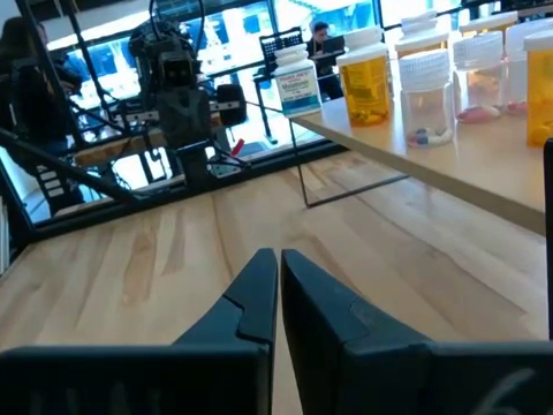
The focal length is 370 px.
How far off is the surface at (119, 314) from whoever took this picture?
about 0.418 meters
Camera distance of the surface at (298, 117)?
about 0.470 meters
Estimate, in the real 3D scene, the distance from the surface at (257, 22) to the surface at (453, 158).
about 3.432 meters
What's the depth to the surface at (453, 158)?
about 0.244 meters
